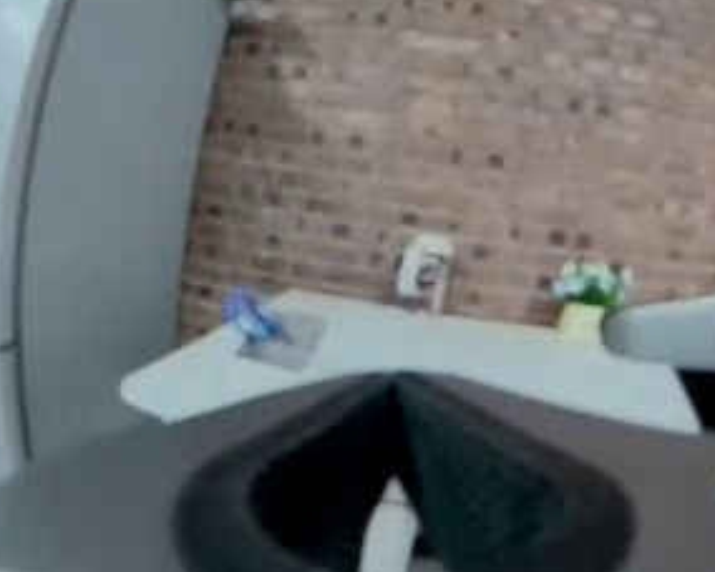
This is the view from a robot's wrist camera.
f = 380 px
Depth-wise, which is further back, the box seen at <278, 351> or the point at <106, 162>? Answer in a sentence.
Ranking the box seen at <278, 351> and the point at <106, 162> by depth, the farther comes out as the point at <106, 162>.
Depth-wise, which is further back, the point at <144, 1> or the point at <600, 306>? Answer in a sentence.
Ranking the point at <144, 1> and the point at <600, 306> by depth, the farther comes out as the point at <600, 306>.
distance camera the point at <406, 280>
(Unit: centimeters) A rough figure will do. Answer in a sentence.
The distance between the lens and the point at <406, 280> is 86 cm.
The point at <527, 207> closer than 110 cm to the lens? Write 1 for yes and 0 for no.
1
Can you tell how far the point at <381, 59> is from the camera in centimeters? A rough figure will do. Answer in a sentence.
From the viewpoint of this photo, the point at <381, 59> is 85 cm away.
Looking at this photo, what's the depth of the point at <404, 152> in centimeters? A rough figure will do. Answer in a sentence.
Relative to the camera, the point at <404, 152> sits at a depth of 89 cm.
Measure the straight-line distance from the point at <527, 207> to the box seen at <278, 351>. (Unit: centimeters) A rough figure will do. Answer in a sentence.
A string stretched from the point at <527, 207> to the box seen at <278, 351> would measure 71 cm.
